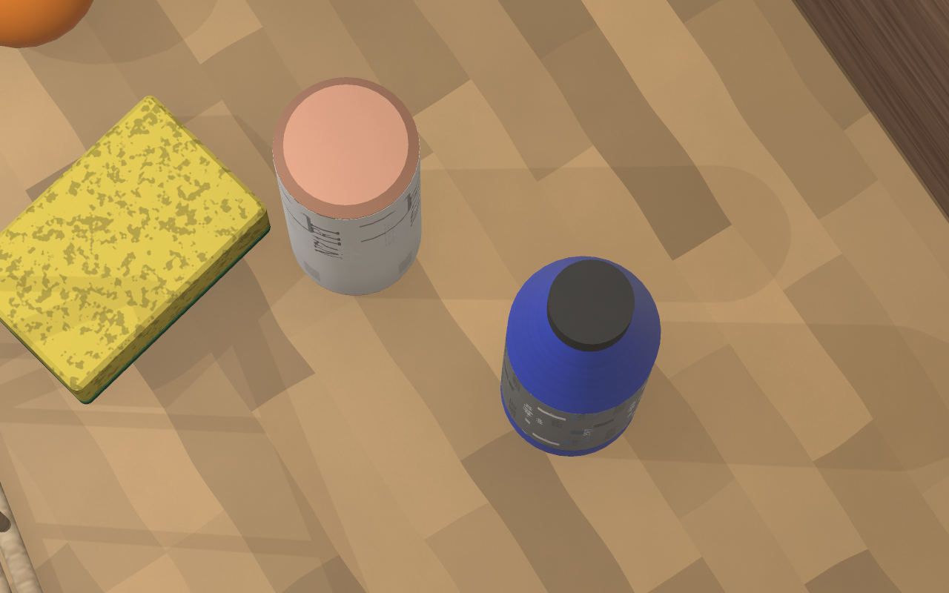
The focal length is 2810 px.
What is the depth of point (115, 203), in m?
1.107
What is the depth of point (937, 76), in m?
1.166
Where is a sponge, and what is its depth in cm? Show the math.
Location: (122, 247)
Opposite edges: (21, 341), (214, 155)
Size in the image = √((214 - 21)² + (341 - 155)²) = 268 px
Real size ≈ 10.5 cm
Distance = focal length × real size / size in the image = 2810 × 10.5 / 268 = 110.1 cm
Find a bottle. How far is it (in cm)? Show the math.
Location: (577, 354)
Opposite edges: (505, 338), (649, 374)
Size in the image = √((649 - 505)² + (374 - 338)²) = 148 px
Real size ≈ 5.3 cm
Distance = focal length × real size / size in the image = 2810 × 5.3 / 148 = 100.6 cm
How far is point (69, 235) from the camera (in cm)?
110.4
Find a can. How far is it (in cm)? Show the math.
Location: (350, 184)
Opposite edges: (280, 191), (419, 181)
Size in the image = √((419 - 280)² + (191 - 181)²) = 139 px
Real size ≈ 5.1 cm
Distance = focal length × real size / size in the image = 2810 × 5.1 / 139 = 103.1 cm
